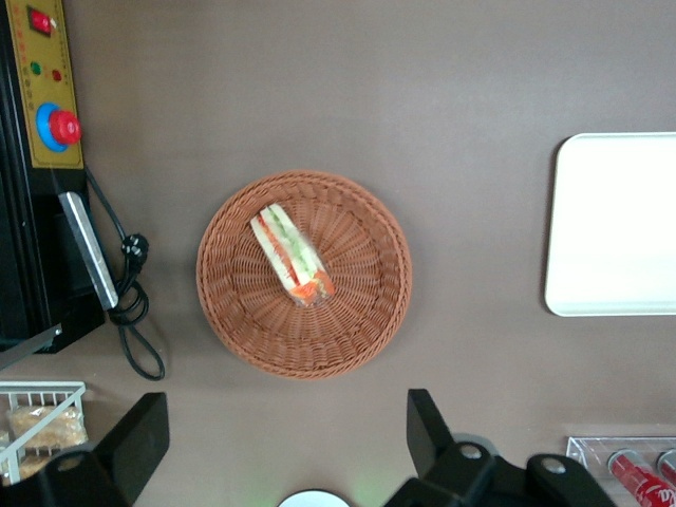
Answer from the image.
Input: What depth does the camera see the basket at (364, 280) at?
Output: 23.7 in
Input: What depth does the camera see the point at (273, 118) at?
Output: 22.4 in
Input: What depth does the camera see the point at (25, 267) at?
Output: 18.7 in
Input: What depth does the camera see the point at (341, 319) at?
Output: 24.2 in
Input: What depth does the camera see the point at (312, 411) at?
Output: 25.9 in
